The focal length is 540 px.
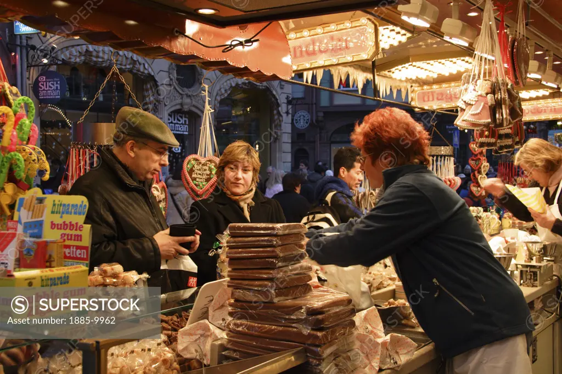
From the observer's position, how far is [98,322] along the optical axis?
1.58m

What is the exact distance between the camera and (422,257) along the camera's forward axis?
2.19m

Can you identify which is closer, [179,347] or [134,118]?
[179,347]

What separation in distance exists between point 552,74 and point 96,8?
552 centimetres

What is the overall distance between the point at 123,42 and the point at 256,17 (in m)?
0.77

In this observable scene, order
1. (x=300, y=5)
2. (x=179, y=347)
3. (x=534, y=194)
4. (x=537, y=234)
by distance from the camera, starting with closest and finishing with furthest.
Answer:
(x=179, y=347) < (x=300, y=5) < (x=534, y=194) < (x=537, y=234)

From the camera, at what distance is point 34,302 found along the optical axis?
4.76 ft

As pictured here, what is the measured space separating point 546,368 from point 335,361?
299 centimetres

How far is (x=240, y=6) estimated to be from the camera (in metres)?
2.36

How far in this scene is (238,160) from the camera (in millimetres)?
3551

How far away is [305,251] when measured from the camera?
6.82 feet

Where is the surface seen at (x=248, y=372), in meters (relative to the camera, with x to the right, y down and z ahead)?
(-0.10, 0.56, 1.62)

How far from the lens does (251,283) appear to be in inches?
74.7

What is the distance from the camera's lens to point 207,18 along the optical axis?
2592mm

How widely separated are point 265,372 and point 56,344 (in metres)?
0.61

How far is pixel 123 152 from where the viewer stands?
2.89 meters

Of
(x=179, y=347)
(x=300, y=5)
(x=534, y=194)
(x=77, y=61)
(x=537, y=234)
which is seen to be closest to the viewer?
(x=179, y=347)

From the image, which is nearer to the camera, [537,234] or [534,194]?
[534,194]

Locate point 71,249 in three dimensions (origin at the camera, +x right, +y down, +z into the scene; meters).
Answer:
(-0.62, 0.19, 1.60)

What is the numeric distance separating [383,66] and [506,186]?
2357 millimetres

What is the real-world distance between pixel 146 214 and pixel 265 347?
134 cm

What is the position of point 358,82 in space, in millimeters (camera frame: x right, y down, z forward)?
(914, -1231, 6359)

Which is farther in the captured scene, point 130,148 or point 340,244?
point 130,148
